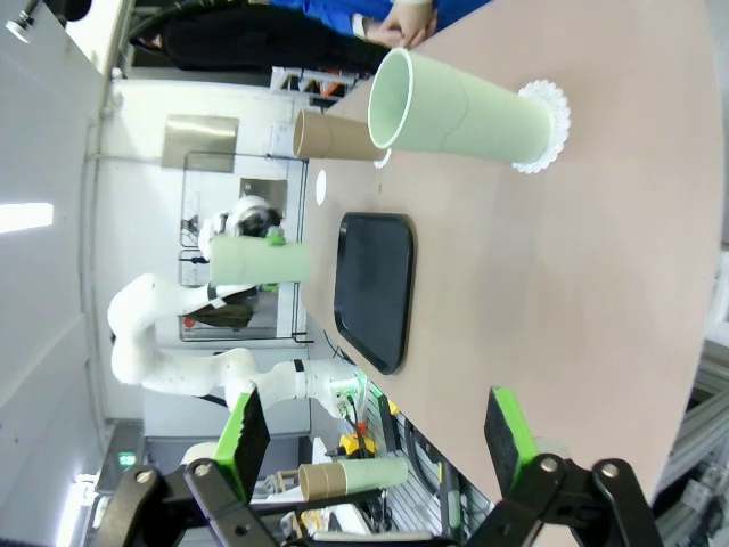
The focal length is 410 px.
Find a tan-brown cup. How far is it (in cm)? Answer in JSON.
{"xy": [330, 135], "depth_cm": 65.2}
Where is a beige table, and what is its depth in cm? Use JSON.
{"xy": [570, 295], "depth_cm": 33.8}
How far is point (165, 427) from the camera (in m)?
4.188
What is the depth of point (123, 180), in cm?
376.1
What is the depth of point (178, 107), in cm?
385.9
